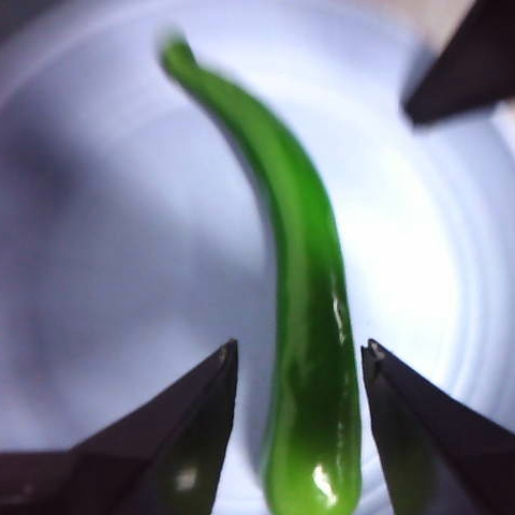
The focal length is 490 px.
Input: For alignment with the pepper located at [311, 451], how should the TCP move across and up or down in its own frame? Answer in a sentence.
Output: To line the gripper up with the pepper located at [311, 451] in its own frame, it should move 0.004 meters right and 0.072 meters down.
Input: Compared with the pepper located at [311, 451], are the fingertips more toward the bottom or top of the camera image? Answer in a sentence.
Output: The fingertips are nearer the top of the camera image than the pepper located at [311, 451].
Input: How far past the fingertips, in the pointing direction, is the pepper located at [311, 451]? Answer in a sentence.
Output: The fingertips would draw even with the pepper located at [311, 451] after a forward move of 0.044 meters.
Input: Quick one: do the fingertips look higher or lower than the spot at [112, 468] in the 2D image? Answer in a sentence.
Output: The fingertips are higher in the 2D image.
